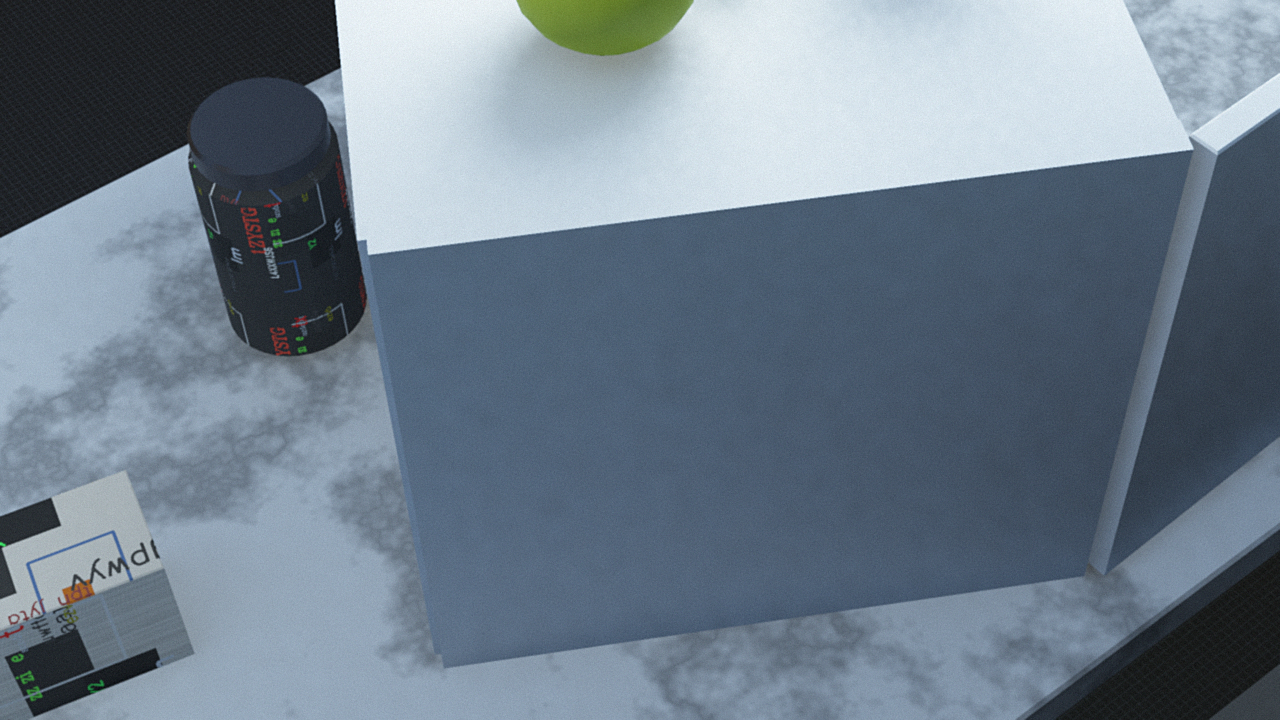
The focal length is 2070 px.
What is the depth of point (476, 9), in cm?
84.6
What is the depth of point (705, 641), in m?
0.989
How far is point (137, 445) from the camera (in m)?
1.072
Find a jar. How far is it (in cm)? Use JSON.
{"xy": [277, 215], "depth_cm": 101.9}
